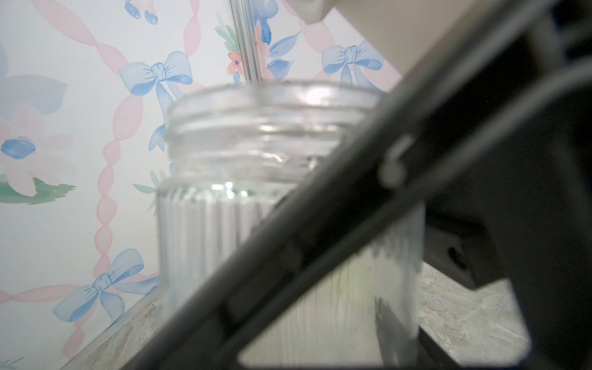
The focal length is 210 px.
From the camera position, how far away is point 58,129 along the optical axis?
32.3 centimetres

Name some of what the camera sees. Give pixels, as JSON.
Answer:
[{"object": "jar", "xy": [256, 199]}]

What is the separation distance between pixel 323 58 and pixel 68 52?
456mm

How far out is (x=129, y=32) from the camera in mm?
372

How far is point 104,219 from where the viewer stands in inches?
15.43

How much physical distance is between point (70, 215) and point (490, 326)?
2.353 feet

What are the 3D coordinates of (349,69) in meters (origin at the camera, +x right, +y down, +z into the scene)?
(0.129, -0.249, 0.463)

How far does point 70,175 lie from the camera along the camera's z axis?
1.128 ft

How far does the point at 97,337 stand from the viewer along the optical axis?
1.337ft

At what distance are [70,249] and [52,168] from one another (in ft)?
0.440

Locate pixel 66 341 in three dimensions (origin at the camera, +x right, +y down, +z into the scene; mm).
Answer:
(-411, 261, 376)

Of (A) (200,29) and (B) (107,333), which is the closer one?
(B) (107,333)

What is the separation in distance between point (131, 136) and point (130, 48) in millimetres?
147

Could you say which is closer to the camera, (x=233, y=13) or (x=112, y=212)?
(x=112, y=212)

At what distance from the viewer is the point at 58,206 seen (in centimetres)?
33.9

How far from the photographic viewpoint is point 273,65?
1.840 feet

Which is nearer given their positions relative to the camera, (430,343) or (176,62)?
(430,343)

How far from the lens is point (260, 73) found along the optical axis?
593 millimetres
